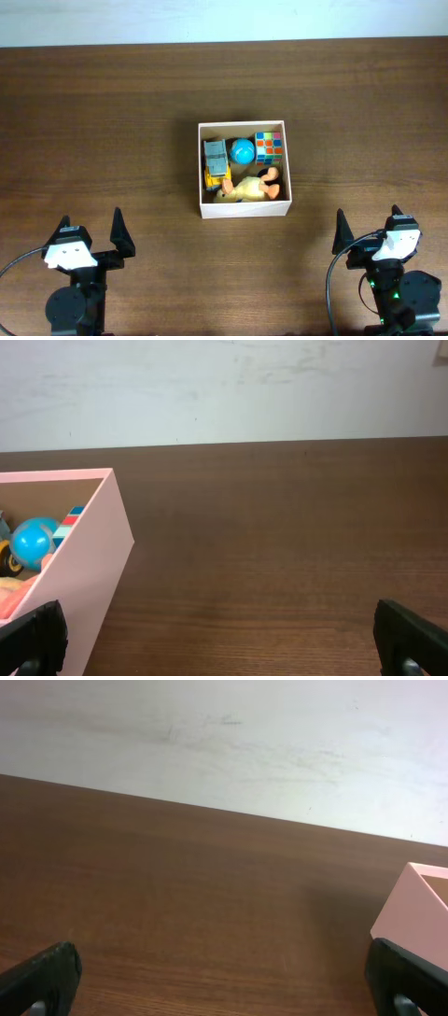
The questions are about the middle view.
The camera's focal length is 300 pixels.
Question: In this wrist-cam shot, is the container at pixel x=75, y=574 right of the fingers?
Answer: No.

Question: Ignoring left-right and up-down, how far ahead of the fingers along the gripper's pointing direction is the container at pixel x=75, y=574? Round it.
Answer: 5 in.

